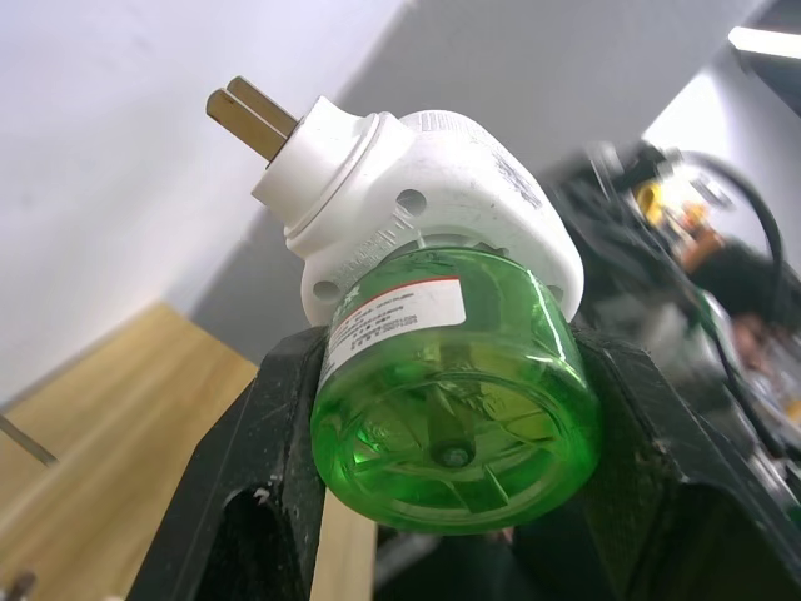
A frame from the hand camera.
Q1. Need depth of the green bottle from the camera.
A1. 6.6 centimetres.

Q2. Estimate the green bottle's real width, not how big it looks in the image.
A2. 3.8 centimetres.

